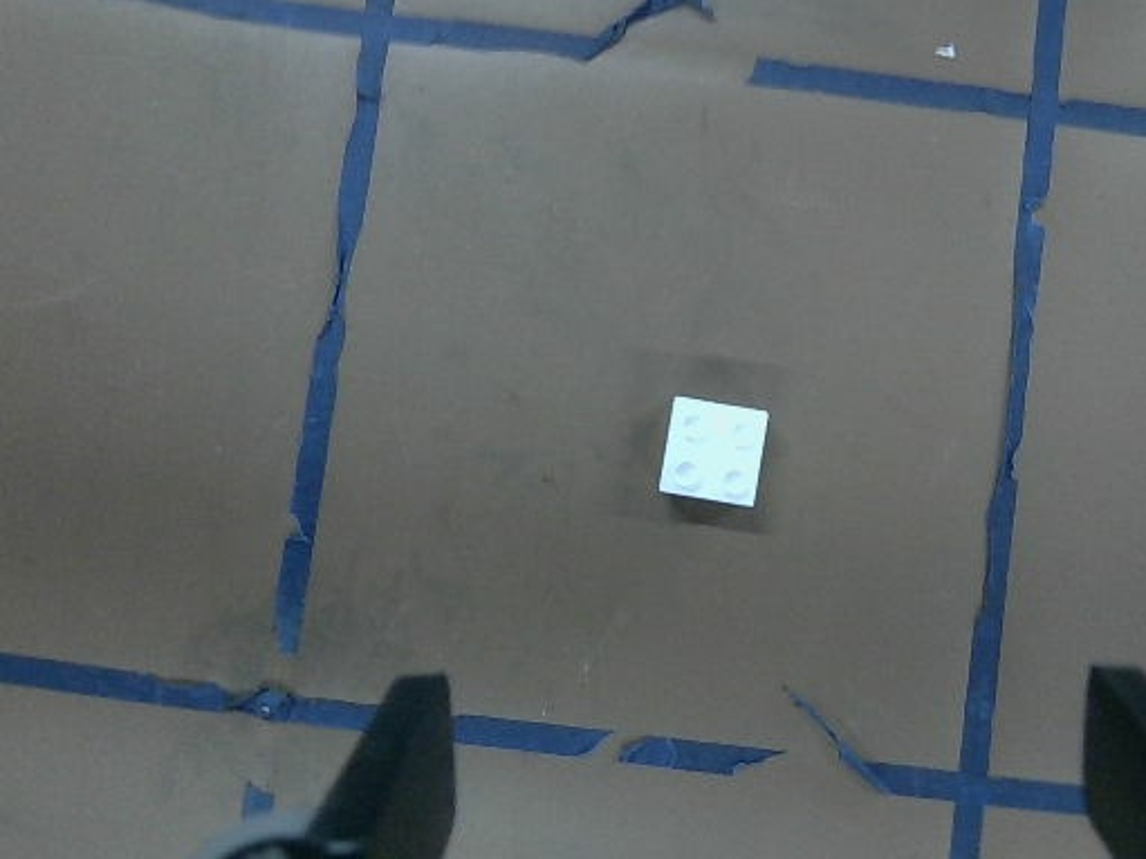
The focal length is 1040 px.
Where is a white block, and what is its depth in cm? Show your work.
Location: (714, 438)
Edges: (666, 443), (759, 459)
Apparent span = √((759 - 666)² + (459 - 443)²) = 94 px
Physical span ≈ 3.1 cm
Depth = focal length · physical span / apparent span = 1040 · 3.1 / 94 = 34.3 cm
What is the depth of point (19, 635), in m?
0.35
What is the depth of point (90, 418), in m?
0.36
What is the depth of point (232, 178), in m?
0.36
